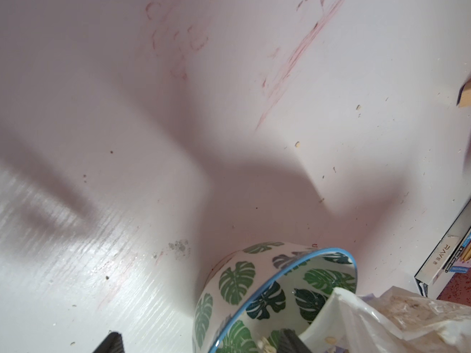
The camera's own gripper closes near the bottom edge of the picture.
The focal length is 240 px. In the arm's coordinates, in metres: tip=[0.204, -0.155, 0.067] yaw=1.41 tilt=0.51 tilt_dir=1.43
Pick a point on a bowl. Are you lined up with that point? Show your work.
Bowl: at (235, 286)
Where the gripper would land: (152, 258)
Error right in the picture ≈ 0.029 m
Error up in the picture ≈ 0.001 m
Picture right, in the arm's axes = (cos(yaw), sin(yaw)) = (cos(1.41), sin(1.41)) = (0.160, 0.987)
Picture up, in the arm's axes = (-sin(yaw), cos(yaw)) = (-0.987, 0.160)
Move = error right × picture right + error up × picture up = 0.029 × (0.160, 0.987) + 0.001 × (-0.987, 0.160) = (0.004, 0.029) m
New position = tip + move = (0.204, -0.155) + (0.004, 0.029) = (0.208, -0.126) m
Distance to move = √(0.004² + 0.029²) = 0.029 m
Lined up (within 0.02 m)? 0.029 ≥ 0.02, so no
